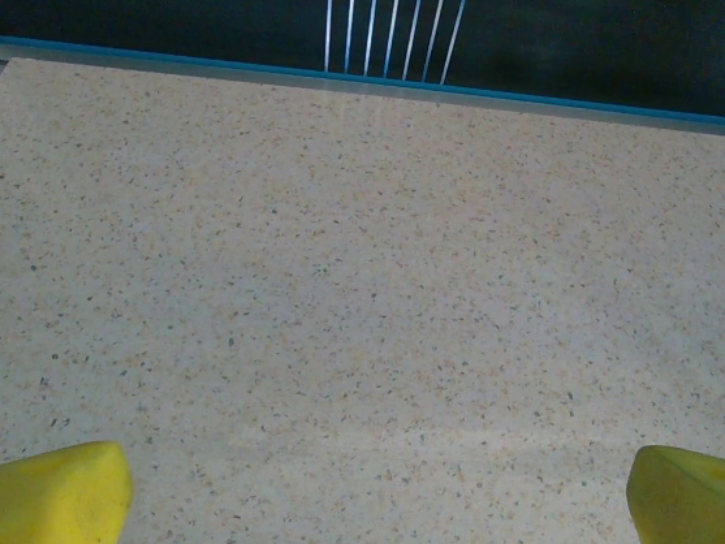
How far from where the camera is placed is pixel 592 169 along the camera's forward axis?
0.426m

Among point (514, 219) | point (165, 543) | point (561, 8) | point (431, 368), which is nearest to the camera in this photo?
point (165, 543)

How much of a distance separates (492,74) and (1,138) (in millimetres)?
414

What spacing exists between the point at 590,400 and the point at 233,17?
41.6 centimetres

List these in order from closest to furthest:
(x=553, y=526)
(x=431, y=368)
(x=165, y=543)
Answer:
(x=165, y=543) → (x=553, y=526) → (x=431, y=368)

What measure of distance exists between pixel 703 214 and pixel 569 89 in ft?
0.569

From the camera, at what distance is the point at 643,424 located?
0.997 ft

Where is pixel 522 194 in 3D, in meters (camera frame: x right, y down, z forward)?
(0.127, -0.061, 0.401)

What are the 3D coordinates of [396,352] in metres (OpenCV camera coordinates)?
(0.021, 0.050, 0.315)

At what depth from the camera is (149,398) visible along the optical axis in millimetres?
284

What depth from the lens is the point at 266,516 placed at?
0.841 feet

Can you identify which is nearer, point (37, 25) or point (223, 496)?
point (223, 496)

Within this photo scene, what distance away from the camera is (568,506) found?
0.896 ft

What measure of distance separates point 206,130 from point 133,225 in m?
0.104

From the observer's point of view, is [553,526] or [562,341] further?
[562,341]

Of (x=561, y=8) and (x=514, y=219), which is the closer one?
(x=514, y=219)

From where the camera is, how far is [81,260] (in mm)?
328

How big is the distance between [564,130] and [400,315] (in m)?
0.250

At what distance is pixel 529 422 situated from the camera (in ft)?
0.977

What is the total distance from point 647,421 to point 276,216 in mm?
277

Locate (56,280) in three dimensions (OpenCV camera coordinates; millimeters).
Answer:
(-192, 5, 319)

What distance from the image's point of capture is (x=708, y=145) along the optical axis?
0.461 meters

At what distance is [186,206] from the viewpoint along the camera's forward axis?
362 millimetres
